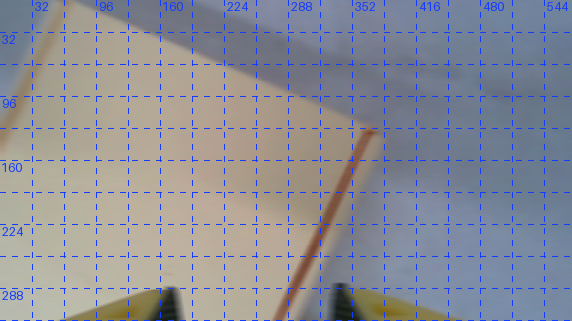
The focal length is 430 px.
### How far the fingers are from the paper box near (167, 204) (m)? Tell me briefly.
The paper box near (167, 204) is 0.083 m away.

